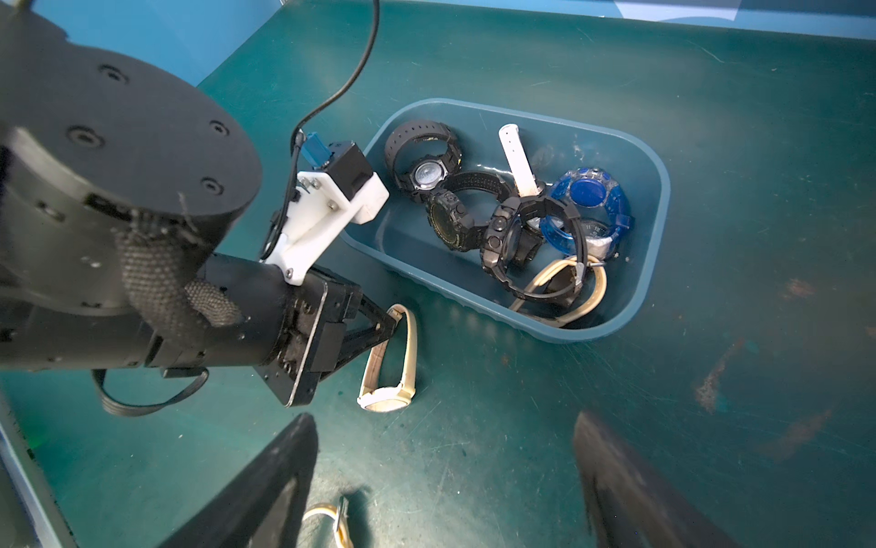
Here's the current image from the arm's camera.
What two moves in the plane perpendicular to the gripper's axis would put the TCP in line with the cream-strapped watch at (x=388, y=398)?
Left by 3.9 cm / down by 10.7 cm
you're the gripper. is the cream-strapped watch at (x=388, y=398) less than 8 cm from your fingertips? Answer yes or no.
No
